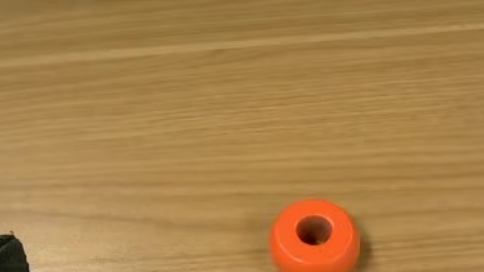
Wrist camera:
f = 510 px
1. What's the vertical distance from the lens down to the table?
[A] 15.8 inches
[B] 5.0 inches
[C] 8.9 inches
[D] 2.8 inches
[C]
